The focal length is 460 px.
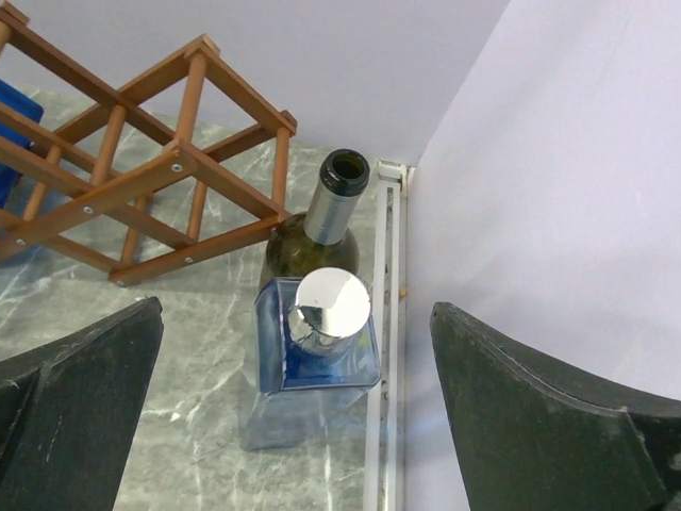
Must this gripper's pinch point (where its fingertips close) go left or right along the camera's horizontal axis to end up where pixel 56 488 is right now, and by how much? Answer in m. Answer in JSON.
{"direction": "left", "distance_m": 0.040}

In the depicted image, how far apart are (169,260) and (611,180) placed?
36.9 cm

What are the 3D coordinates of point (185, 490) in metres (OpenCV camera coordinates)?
(-0.145, 0.219, 0.421)

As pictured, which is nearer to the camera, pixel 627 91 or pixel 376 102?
pixel 627 91

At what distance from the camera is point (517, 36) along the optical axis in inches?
17.20

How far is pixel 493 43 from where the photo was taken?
0.489 m

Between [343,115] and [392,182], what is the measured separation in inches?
4.85

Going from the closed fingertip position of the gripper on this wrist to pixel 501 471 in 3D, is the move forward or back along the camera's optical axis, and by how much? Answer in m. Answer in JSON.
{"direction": "back", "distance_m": 0.053}

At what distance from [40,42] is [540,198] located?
415 millimetres

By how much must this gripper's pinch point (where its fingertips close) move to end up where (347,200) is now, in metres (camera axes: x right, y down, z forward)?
(0.019, -0.051, 0.130)

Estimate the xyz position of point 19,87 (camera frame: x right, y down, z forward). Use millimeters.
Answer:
(-427, -223, 582)

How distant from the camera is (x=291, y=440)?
1.332ft

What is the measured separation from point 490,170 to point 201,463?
393 millimetres

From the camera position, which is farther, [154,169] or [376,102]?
[376,102]

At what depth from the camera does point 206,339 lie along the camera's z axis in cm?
49.1

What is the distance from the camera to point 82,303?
47.7 cm

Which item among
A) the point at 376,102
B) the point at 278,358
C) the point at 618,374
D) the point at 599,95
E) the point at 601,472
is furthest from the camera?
the point at 376,102

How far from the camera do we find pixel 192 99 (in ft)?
1.137

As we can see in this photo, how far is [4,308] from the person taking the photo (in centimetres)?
45.6

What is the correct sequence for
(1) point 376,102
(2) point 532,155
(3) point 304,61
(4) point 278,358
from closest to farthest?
(4) point 278,358
(2) point 532,155
(3) point 304,61
(1) point 376,102

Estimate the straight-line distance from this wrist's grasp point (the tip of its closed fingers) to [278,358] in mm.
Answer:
87

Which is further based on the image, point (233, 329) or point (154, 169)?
point (233, 329)

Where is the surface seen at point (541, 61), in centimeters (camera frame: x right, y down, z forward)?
(16.5, -16.1, 39.0)

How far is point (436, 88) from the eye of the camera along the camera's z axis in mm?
567

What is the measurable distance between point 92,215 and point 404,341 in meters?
0.370

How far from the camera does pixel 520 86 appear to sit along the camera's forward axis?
41.5cm

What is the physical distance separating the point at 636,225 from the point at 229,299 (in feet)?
1.286
